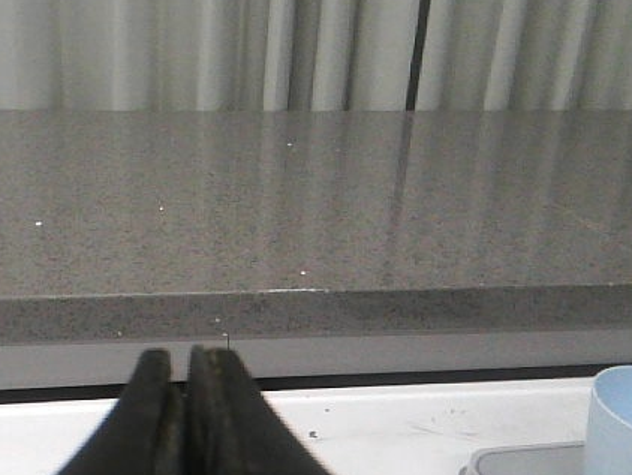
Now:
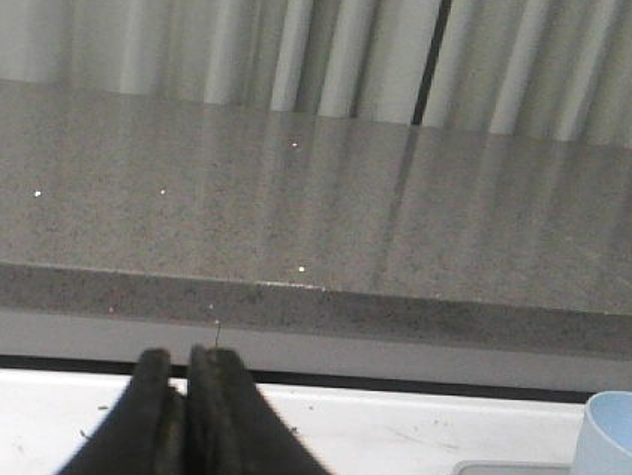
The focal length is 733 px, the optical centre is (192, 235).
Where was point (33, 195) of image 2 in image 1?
[35, 226]
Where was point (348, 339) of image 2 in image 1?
[357, 337]
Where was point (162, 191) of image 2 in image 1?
[161, 207]
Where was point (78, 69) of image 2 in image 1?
[70, 91]
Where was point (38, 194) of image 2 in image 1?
[39, 224]
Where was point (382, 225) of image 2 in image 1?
[382, 218]
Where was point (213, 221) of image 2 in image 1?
[213, 232]
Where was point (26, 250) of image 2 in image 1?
[31, 284]
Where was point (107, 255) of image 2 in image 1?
[110, 280]
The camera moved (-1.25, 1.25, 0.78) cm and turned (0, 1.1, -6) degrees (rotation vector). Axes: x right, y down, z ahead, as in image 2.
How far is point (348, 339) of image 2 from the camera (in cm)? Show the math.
In image 1: (357, 337)
Lens distortion: small
With the camera's turn undone = (357, 337) rotated by (0, -1.1, 6) degrees = (331, 352)
Disparity in x = 331 − 348 = -17 px
Pixels from centre = 331 − 192 = 139 px
Depth = (focal length × move right − pixels from centre × move ahead) / disparity = (733 × (-1.25) − 139 × 0.78) / (-17) = (-916.25 − 108.42) / (-17) = -1024.67 / (-17) = 60.3 cm
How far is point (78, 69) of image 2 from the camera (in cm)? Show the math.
In image 1: (70, 91)
Lens distortion: small
With the camera's turn undone = (70, 91) rotated by (0, -1.1, 6) degrees = (71, 78)
Disparity in y = 78 − 69 = 9 px, too small to triangulate
Depth by eye ≈ 122.7 cm
